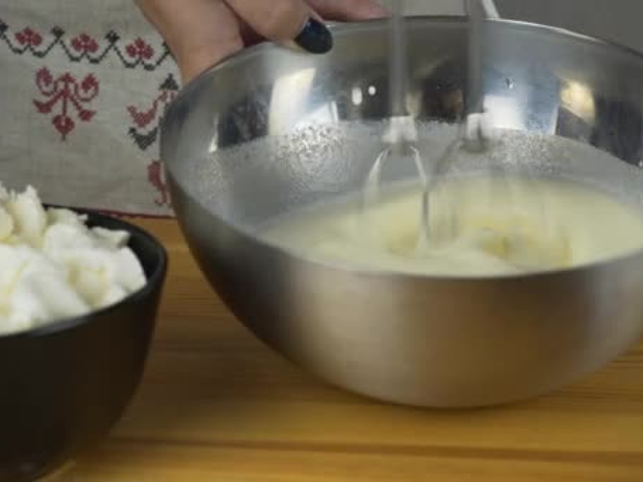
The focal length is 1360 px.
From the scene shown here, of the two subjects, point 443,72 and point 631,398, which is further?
point 443,72

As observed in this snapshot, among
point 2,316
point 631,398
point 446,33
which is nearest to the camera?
point 2,316

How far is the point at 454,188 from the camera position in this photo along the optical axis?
878 millimetres

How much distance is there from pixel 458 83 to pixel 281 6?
140 mm

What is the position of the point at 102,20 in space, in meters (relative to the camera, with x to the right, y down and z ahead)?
(-0.21, -0.22, 1.33)

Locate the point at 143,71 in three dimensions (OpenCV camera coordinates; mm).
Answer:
(-179, -170, 1366)

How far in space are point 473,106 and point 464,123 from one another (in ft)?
0.05

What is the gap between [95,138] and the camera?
55.5 inches

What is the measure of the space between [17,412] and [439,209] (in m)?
0.31

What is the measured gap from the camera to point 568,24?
1.86 m

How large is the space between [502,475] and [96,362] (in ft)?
0.72

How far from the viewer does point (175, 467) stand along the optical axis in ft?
2.35

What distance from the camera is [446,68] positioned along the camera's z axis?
0.95 m

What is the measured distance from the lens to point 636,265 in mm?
675

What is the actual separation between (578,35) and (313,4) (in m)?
0.22

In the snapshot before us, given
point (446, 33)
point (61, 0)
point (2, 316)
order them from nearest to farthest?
point (2, 316)
point (446, 33)
point (61, 0)

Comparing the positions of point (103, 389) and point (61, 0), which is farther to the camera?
point (61, 0)

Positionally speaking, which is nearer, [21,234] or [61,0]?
[21,234]

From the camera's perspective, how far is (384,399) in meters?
0.74

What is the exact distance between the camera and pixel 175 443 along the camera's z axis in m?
0.74

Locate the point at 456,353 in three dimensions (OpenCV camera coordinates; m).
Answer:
(0.07, 0.06, 0.68)

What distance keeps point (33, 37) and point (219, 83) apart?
1.67 ft

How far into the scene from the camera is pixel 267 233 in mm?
840
